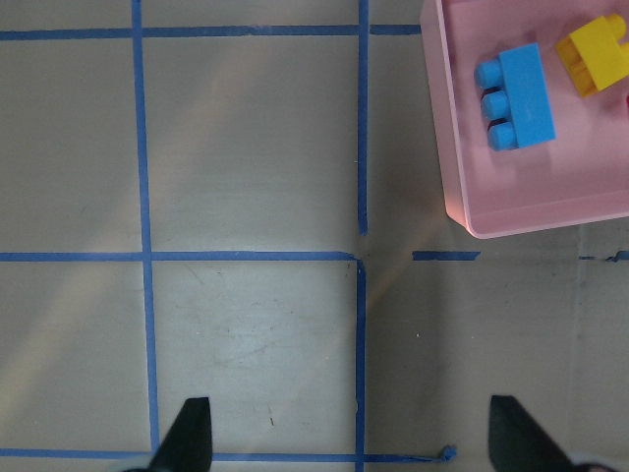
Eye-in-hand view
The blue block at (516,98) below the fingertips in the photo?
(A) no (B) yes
A
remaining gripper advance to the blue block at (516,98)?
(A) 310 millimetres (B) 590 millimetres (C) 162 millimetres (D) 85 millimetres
A
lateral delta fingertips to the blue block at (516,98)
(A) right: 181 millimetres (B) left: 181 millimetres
A
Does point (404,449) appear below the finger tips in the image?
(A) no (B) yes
B
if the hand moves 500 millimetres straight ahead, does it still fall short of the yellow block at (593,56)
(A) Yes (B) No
B
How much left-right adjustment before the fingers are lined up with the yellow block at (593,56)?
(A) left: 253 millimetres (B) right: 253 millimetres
B
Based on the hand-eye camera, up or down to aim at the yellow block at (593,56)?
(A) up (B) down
A
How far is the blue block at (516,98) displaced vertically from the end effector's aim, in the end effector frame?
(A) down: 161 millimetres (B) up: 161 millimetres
B
